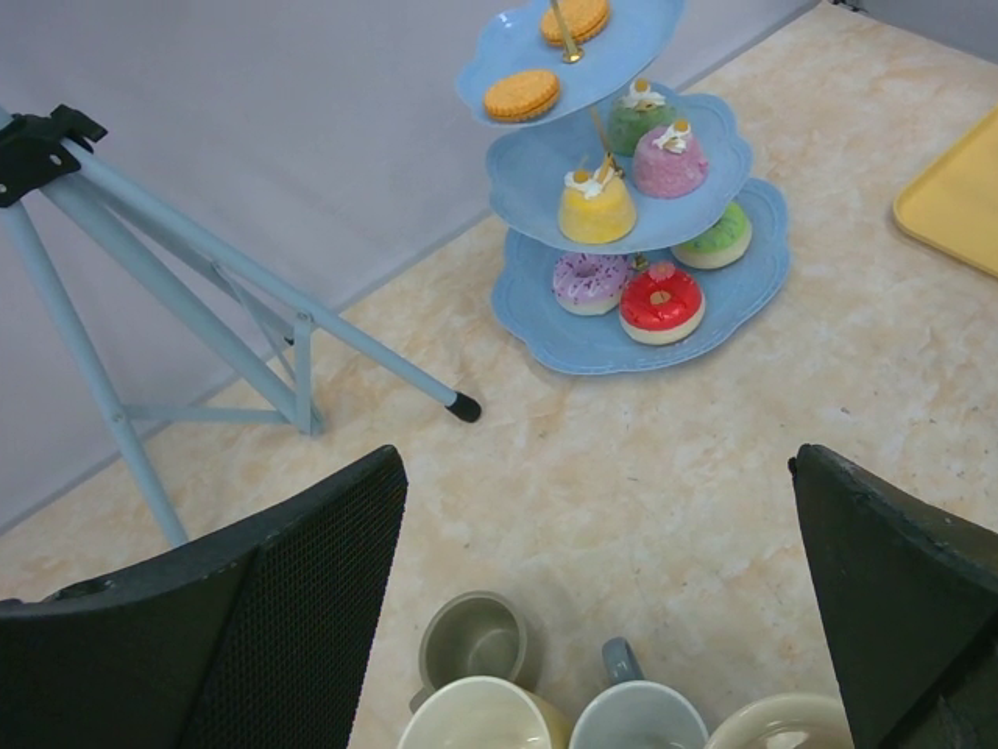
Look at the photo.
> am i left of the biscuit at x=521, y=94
no
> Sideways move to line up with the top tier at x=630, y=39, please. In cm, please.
right 1.9 cm
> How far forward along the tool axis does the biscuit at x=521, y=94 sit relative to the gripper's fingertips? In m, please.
0.312 m
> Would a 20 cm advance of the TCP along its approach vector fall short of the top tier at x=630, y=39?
yes
